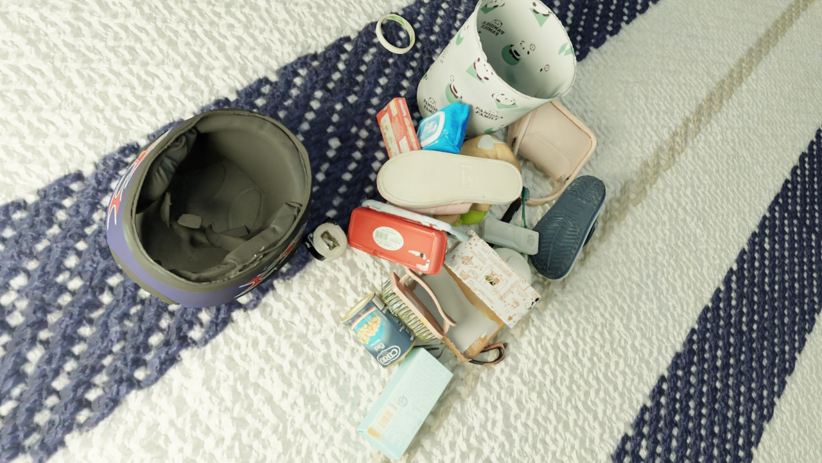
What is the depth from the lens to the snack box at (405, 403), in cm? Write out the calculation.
Edge pixels: (436, 359), (375, 448)
Real span across the view: about 18.1 cm
Apparent span = sqrt((436 - 375)^2 + (448 - 359)^2) = 108 px
Focal length: about 590 px
Distance from the camera = focal length * real span / apparent span = 590 * 18.1 / 108 = 98.9 cm
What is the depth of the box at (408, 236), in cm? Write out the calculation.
Edge pixels: (350, 217), (445, 253)
Real span across the view: about 17.5 cm
Apparent span = sqrt((445 - 350)^2 + (253 - 217)^2) = 102 px
Distance from the camera = focal length * real span / apparent span = 590 * 17.5 / 102 = 101.2 cm
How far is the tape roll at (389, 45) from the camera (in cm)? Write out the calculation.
Edge pixels: (394, 13), (394, 53)
Real span across the view: about 8.4 cm
Apparent span = 53 - 13 = 40 px
Distance from the camera = focal length * real span / apparent span = 590 * 8.4 / 40 = 123.9 cm
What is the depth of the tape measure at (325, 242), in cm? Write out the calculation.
Edge pixels: (311, 254), (343, 230)
Real span across the view: about 6.9 cm
Apparent span = sqrt((343 - 311)^2 + (254 - 230)^2) = 40 px
Distance from the camera = focal length * real span / apparent span = 590 * 6.9 / 40 = 101.8 cm
